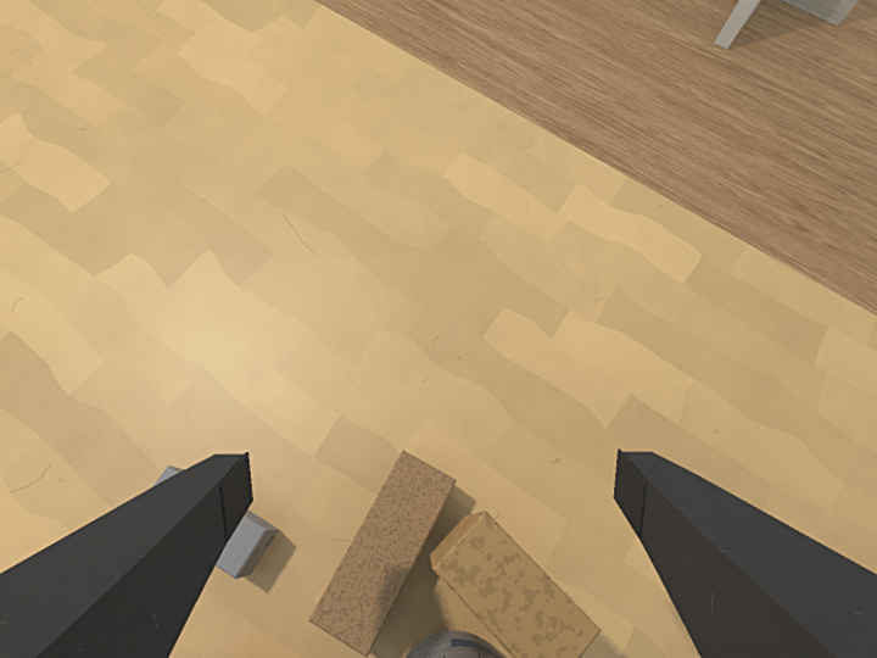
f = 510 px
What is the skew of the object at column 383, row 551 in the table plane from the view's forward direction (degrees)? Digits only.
24

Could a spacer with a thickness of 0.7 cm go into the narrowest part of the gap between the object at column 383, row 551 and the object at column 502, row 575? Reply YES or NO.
NO.

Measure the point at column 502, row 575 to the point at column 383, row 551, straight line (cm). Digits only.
7.7

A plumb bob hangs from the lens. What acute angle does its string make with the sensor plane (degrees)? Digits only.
69

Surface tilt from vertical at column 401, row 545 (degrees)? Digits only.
90

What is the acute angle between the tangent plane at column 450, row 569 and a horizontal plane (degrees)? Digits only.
0

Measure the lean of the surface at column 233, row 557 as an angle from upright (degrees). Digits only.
90

